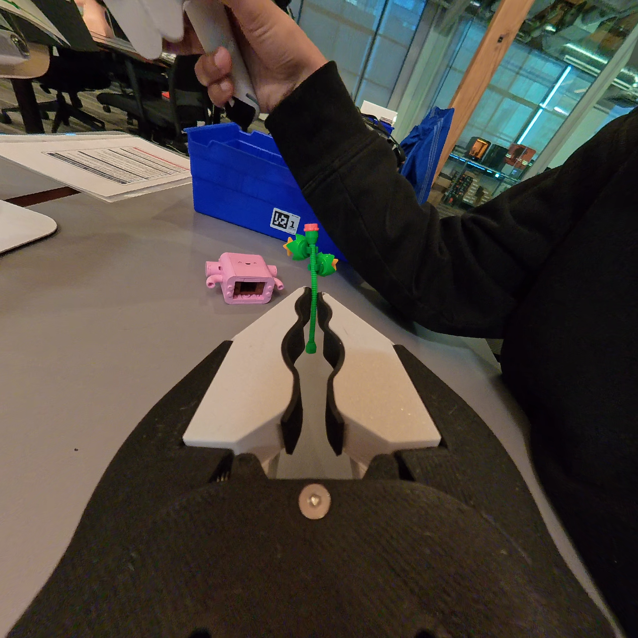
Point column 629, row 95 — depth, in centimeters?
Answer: 354.7cm
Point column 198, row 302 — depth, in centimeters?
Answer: 26.0cm
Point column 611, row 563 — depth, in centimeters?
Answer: 17.7cm
